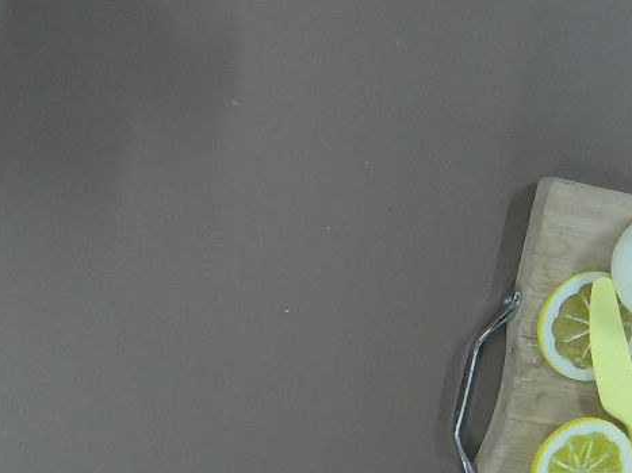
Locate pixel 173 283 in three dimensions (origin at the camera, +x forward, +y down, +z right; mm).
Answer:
(324, 24, -73)

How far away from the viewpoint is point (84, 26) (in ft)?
1.023

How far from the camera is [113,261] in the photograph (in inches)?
12.59

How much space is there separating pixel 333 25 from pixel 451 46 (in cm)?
6.3

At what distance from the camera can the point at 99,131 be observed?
31.6 cm

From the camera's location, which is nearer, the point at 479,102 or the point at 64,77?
the point at 64,77

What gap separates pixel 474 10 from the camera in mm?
331

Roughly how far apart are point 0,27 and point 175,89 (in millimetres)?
85

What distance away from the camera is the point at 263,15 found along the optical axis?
0.320 metres

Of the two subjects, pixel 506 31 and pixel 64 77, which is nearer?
pixel 64 77

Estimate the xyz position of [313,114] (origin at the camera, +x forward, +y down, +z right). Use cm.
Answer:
(32.6, -6.3, -0.1)

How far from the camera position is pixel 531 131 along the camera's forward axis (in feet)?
1.112

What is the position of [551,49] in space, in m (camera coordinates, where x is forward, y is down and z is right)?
(0.337, -0.100, 0.126)

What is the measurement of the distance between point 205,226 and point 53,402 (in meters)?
0.118

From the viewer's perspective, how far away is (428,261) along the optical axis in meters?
0.337

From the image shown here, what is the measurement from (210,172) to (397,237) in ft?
0.337

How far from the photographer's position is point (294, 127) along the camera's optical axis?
0.325m

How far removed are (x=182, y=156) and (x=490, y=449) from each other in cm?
22.5

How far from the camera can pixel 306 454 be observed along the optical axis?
337 millimetres

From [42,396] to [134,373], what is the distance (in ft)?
0.153
